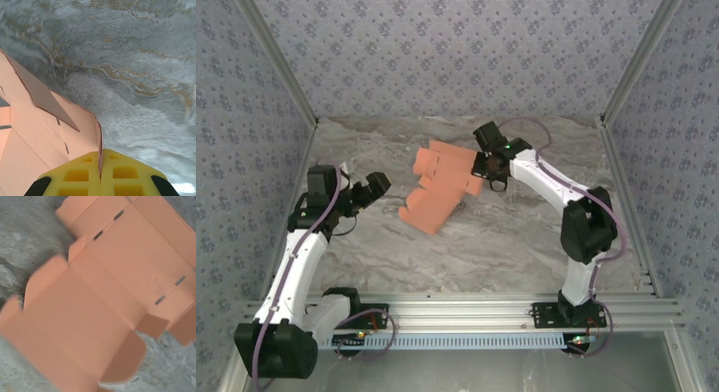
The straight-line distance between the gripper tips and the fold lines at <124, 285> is 27.7 cm.
